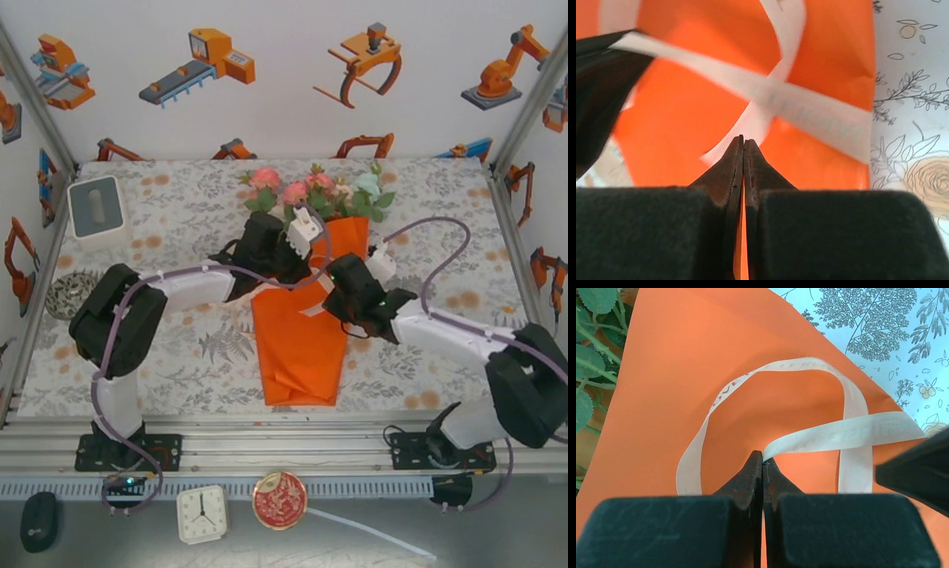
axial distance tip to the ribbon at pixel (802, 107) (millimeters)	10
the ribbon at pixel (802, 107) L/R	right
